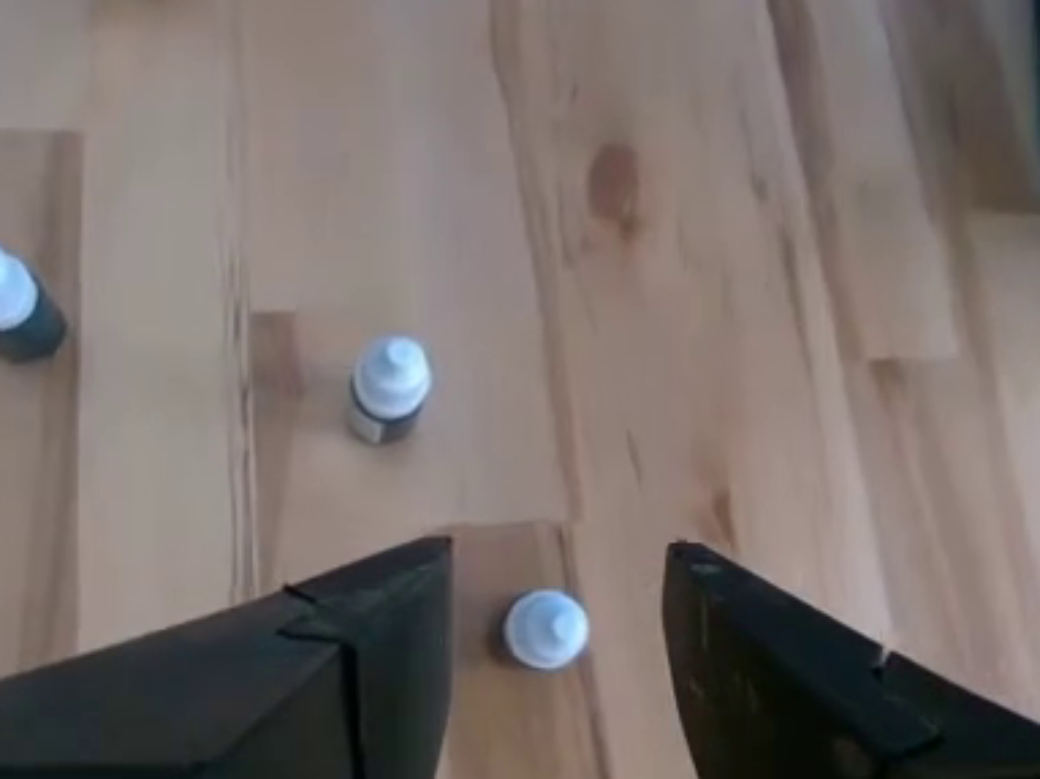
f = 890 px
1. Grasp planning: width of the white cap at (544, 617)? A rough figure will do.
19 millimeters
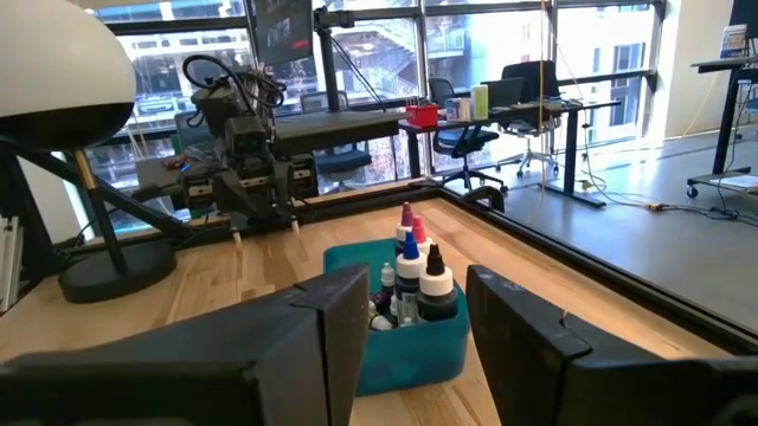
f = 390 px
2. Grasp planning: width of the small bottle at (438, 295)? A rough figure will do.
27 millimeters
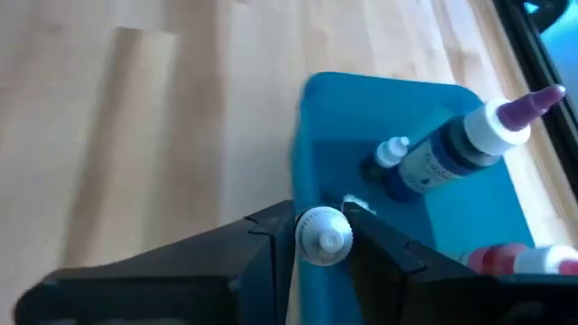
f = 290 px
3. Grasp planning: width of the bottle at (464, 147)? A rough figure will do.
31 millimeters
